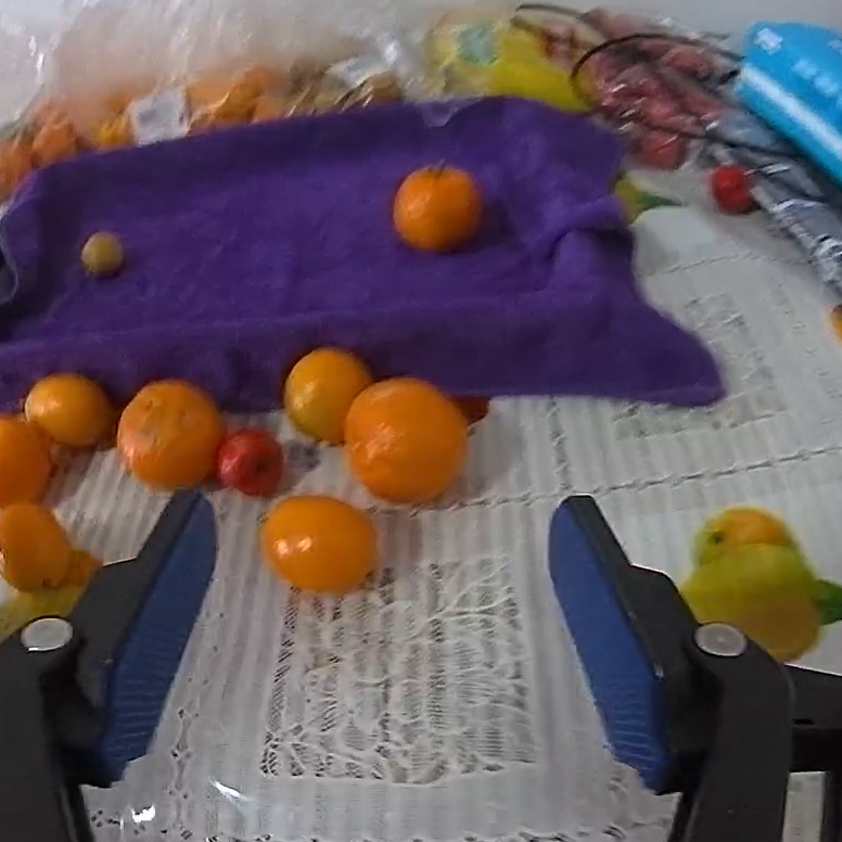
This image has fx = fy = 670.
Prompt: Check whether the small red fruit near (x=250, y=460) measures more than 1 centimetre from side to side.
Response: yes

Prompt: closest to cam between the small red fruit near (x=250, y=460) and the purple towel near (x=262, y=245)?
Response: the small red fruit

